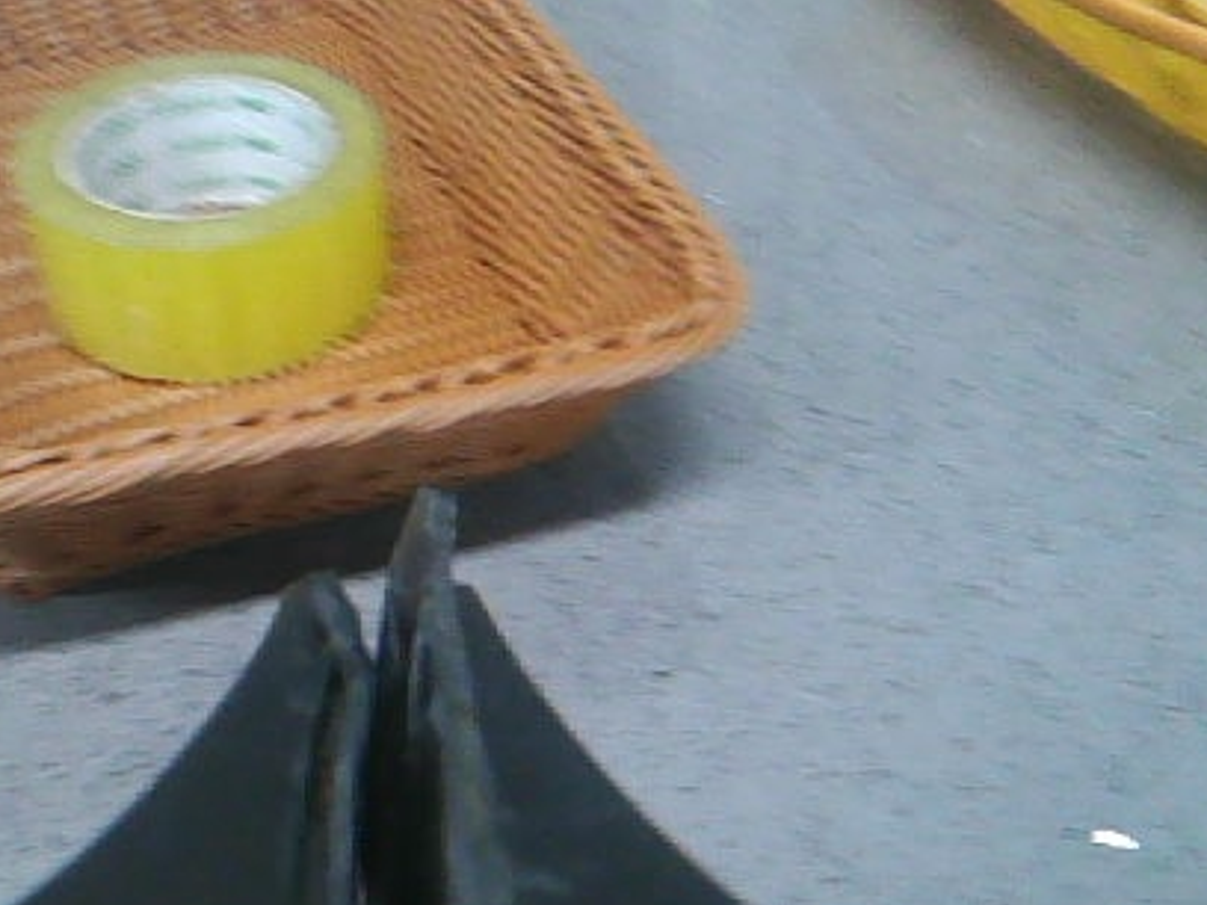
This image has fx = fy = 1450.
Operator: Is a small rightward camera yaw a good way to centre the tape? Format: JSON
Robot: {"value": "no"}
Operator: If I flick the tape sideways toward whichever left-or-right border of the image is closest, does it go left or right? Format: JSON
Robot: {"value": "left"}
